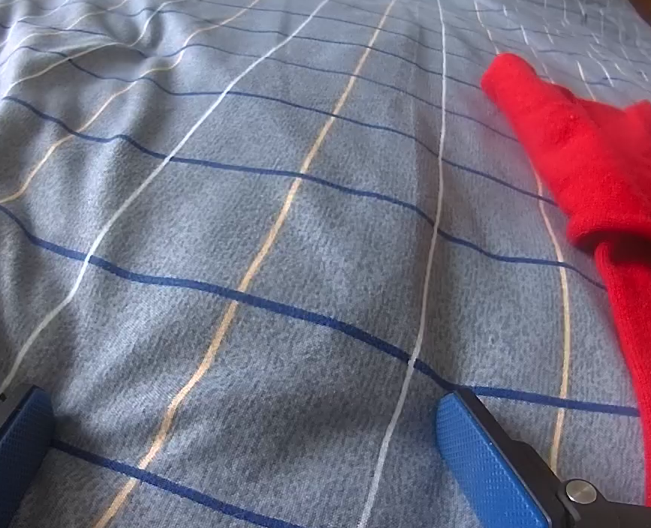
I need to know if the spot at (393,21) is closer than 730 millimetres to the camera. yes
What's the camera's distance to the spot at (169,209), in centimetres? 13.4
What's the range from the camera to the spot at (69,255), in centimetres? 11.7
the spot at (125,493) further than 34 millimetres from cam yes
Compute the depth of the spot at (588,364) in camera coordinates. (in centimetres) 11.8
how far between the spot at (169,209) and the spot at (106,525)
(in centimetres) 9.3
